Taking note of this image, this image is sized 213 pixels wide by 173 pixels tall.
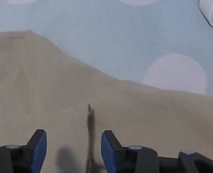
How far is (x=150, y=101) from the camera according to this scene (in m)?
0.202

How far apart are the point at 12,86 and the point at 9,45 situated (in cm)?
5.2

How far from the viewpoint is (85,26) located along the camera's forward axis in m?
0.292

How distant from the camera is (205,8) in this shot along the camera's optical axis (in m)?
0.277

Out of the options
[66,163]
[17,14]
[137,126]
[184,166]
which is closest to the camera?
[184,166]

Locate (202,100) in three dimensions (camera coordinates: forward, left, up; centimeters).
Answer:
(18.5, -7.8, -1.1)

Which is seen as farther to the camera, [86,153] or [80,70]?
[80,70]

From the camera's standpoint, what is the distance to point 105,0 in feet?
1.019

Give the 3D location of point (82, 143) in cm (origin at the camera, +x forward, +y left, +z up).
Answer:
(17.3, 1.7, -4.1)

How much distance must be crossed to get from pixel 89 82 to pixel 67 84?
2.2cm

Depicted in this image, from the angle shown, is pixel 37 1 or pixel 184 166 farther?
pixel 37 1

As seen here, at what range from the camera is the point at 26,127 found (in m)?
0.224

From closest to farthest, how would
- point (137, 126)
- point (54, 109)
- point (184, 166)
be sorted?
point (184, 166)
point (137, 126)
point (54, 109)

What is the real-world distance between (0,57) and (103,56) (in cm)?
11.8

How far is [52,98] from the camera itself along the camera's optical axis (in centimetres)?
23.5

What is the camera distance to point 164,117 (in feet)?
0.627

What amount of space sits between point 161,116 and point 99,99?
0.060 meters

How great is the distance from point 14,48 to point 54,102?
0.085 m

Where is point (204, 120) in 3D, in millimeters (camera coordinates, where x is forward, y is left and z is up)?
(175, -75, -26)

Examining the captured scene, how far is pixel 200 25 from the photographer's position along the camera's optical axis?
0.912 ft

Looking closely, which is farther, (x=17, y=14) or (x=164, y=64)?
(x=17, y=14)

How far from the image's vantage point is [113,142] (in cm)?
11.3

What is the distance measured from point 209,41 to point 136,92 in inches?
4.93
